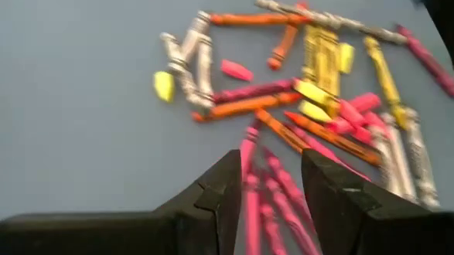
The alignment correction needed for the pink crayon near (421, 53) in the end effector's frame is 15.6 cm to the right and 3.3 cm up.
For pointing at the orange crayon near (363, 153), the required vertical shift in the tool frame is down.
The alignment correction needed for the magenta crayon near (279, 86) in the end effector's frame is 1.8 cm to the right and 0.8 cm up.
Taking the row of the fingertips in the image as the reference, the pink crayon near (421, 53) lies above it.
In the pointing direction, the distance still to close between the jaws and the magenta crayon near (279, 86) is 11.6 cm.
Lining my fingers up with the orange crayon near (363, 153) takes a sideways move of 8.1 cm to the right.
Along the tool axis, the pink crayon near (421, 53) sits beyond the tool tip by 14.9 cm.
